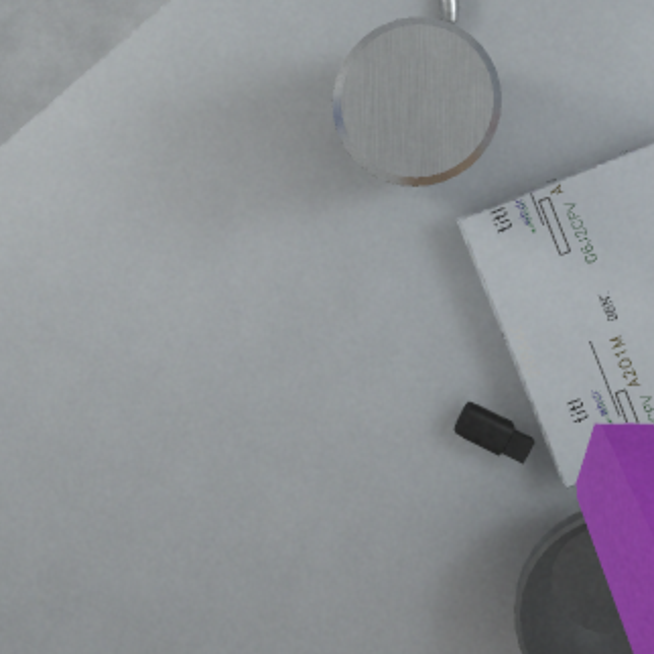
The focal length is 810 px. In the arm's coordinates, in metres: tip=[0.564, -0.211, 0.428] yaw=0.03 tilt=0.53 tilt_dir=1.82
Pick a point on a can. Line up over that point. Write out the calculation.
Can: pixel (417, 102)
Spot straight below the gripper: (341, 235)
Gap right in the picture ≈ 0.038 m
Gap up in the picture ≈ 0.067 m
Picture right, in the arm's axes = (cos(yaw), sin(yaw)) = (cos(0.03), sin(0.03)) = (1.000, 0.030)
Picture up, in the arm's axes = (-sin(yaw), cos(yaw)) = (-0.030, 1.000)
Move = gap right · picture right + gap up · picture up = 0.038 · (1.000, 0.030) + 0.067 · (-0.030, 1.000) = (0.036, 0.068) m
Goal = tip + move = (0.564, -0.211) + (0.036, 0.068) = (0.600, -0.143) m
Length of the move = √(0.036² + 0.068²) = 0.077 m
Lined up already (within 0.02 m)? 0.077 ≥ 0.02, so no
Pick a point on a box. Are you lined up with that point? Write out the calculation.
Box: pixel (628, 301)
Spot straight below the gripper: (341, 235)
Gap right in the picture ≈ 0.156 m
Gap up in the picture ≈ -0.034 m
Picture right, in the arm's axes = (cos(yaw), sin(yaw)) = (cos(0.03), sin(0.03)) = (1.000, 0.030)
Picture up, in the arm's axes = (-sin(yaw), cos(yaw)) = (-0.030, 1.000)
Move = gap right · picture right + gap up · picture up = 0.156 · (1.000, 0.030) + (-0.034) · (-0.030, 1.000) = (0.157, -0.029) m
Goal = tip + move = (0.564, -0.211) + (0.157, -0.029) = (0.721, -0.240) m
Length of the move = √(0.157² + (-0.029)²) = 0.160 m
Lined up (within 0.02 m)? 0.160 ≥ 0.02, so no
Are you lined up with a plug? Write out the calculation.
Plug: pixel (492, 433)
Spot straight below the gripper: (341, 235)
Gap right in the picture ≈ 0.086 m
Gap up in the picture ≈ -0.111 m
Picture right, in the arm's axes = (cos(yaw), sin(yaw)) = (cos(0.03), sin(0.03)) = (1.000, 0.030)
Picture up, in the arm's axes = (-sin(yaw), cos(yaw)) = (-0.030, 1.000)
Move = gap right · picture right + gap up · picture up = 0.086 · (1.000, 0.030) + (-0.111) · (-0.030, 1.000) = (0.089, -0.108) m
Goal = tip + move = (0.564, -0.211) + (0.089, -0.108) = (0.653, -0.319) m
Length of the move = √(0.089² + (-0.108)²) = 0.140 m
Lined up (within 0.02 m)? 0.140 ≥ 0.02, so no
